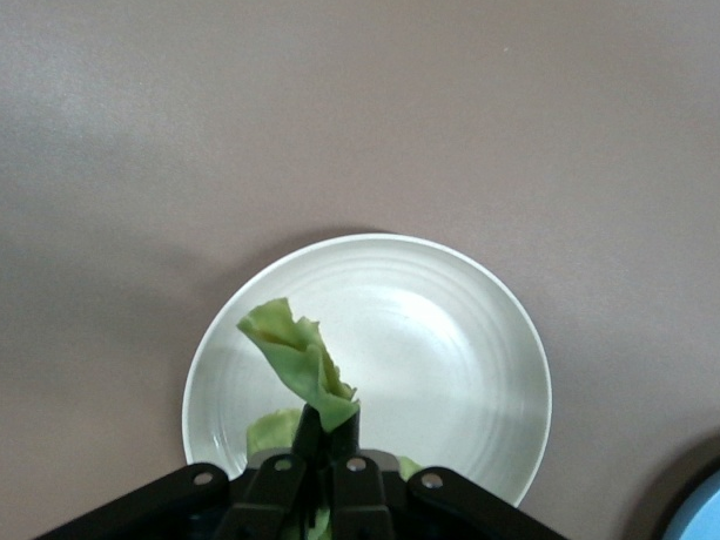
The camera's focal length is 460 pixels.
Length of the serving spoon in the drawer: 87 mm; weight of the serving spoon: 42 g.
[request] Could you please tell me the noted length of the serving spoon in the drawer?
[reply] 87 mm
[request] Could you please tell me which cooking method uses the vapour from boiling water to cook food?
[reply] Steaming
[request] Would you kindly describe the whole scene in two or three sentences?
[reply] A white plate sits on a smooth greyish-brown surface, with a black gripper reaching over it from the bottom of the view. The gripper holds a crinkled pale green leaf, and more green can be seen beneath and around its fingers. Part of a blue object with a dark edge shows in the lower right corner.
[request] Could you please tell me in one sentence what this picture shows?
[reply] A black gripper is holding a piece of leafy green, possibly lettuce or cabbage, over a round white plate on a plain greyish-brown surface.
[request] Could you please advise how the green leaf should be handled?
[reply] Gently, with a light grip
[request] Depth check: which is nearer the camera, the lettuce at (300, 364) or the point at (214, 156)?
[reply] the lettuce at (300, 364)
